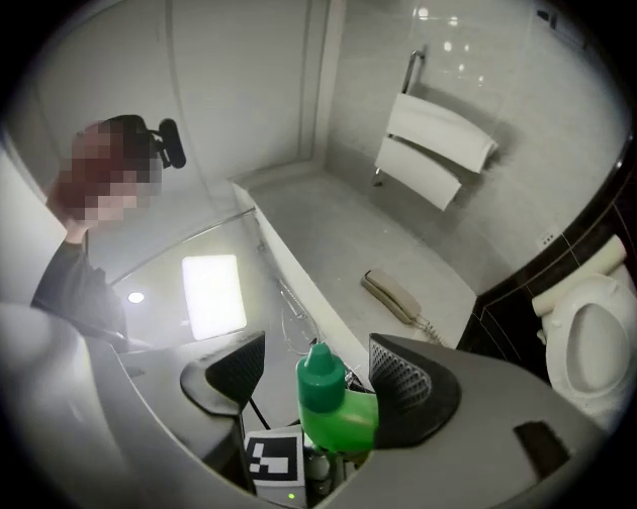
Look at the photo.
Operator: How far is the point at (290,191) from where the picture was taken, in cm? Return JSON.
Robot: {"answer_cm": 82.4}
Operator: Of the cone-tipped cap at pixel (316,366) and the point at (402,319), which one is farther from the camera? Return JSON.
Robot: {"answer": "point at (402,319)"}
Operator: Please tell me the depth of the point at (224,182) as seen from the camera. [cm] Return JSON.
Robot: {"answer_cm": 76.4}
